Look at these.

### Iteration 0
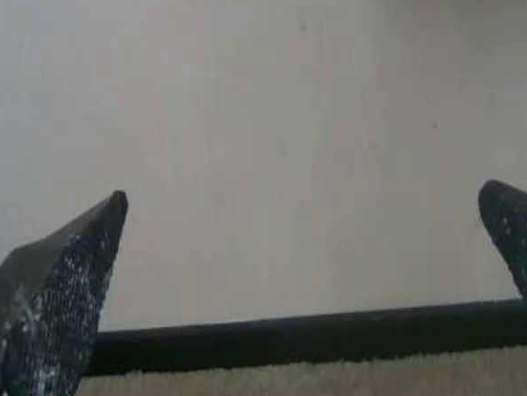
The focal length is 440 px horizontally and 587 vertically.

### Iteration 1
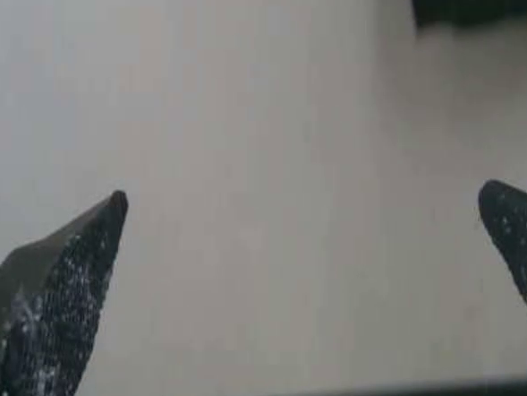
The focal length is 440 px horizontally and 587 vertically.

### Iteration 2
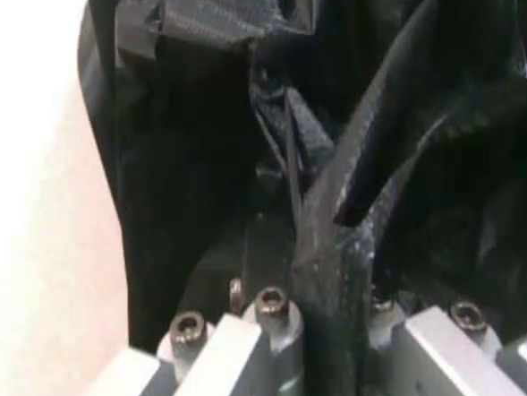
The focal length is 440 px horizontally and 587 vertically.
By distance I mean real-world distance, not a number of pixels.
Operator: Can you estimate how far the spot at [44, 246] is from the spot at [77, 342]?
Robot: 0.05 m
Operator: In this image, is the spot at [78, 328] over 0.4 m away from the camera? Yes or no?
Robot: no
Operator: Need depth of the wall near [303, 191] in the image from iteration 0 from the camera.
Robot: 0.48 m
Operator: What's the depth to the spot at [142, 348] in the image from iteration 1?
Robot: 0.54 m
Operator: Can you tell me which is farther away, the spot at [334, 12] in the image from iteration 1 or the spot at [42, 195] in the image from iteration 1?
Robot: the spot at [42, 195] in the image from iteration 1
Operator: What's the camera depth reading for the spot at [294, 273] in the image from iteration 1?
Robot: 0.50 m
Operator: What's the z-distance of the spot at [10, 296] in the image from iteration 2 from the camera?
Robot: 0.25 m
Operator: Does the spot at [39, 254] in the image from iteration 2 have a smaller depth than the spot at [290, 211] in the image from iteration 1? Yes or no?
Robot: yes
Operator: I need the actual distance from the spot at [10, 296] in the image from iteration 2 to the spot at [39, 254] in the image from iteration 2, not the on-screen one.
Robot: 0.02 m
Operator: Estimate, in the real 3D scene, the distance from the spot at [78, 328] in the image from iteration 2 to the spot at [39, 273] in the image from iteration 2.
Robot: 0.03 m
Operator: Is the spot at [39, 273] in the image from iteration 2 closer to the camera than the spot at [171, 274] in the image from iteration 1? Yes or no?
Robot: yes
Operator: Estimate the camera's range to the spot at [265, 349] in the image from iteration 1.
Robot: 0.55 m
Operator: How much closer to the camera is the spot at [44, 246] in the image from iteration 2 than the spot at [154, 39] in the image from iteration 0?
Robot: 0.15 m
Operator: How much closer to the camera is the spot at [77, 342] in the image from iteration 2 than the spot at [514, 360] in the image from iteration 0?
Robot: 0.28 m
